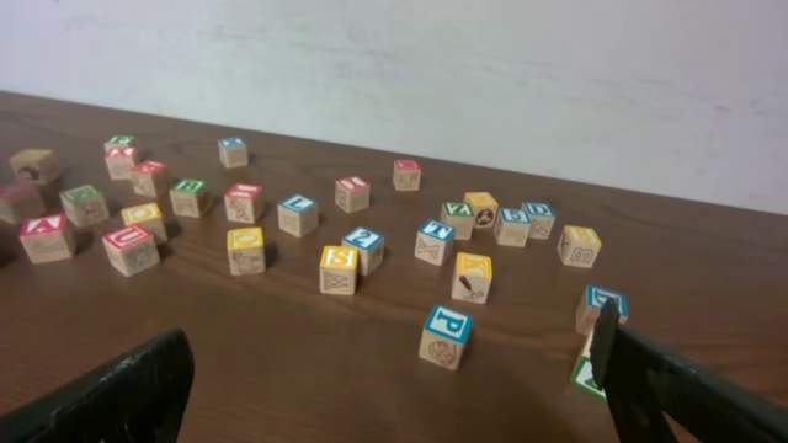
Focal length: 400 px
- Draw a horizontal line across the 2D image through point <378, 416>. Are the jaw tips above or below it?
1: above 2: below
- 1: above
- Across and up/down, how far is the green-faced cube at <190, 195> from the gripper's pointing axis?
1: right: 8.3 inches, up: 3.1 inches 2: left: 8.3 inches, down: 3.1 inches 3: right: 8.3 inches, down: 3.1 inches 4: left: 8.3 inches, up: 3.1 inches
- 2: left: 8.3 inches, down: 3.1 inches
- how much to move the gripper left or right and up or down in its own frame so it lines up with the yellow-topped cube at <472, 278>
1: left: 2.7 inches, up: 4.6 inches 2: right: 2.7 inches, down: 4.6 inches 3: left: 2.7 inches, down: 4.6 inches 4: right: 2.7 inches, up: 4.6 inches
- 2: right: 2.7 inches, down: 4.6 inches
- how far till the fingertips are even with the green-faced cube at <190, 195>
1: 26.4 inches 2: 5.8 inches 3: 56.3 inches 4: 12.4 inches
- 4: 12.4 inches
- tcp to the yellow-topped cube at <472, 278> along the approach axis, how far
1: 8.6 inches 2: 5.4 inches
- 1: 8.6 inches
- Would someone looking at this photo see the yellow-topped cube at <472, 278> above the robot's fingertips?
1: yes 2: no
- 1: yes
